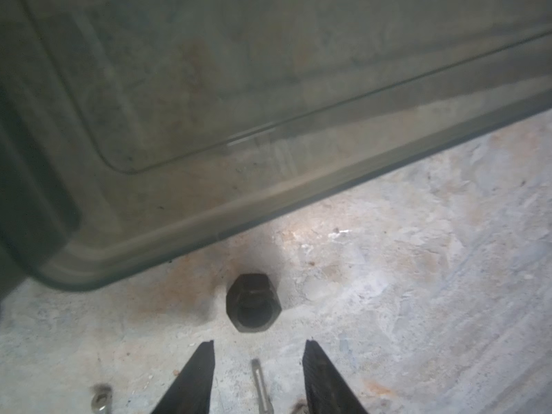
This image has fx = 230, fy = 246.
[request] Moving the lid which way, left or right, would make it more off-centre in the picture?
(a) right
(b) left
[reply] b
[request] Which of the black hex nut at (253, 302) or the lid has the larger y coordinate if y increases downward in the image?
(a) the black hex nut
(b) the lid
[reply] a
[request] When handing tools across in bottom-to-top image order, which of the black hex nut at (253, 302) or the lid passes over first?
(a) the black hex nut
(b) the lid
[reply] a
[request] If you stood in front of the camera looking at it, would the lid be on your right?
(a) yes
(b) no
[reply] a
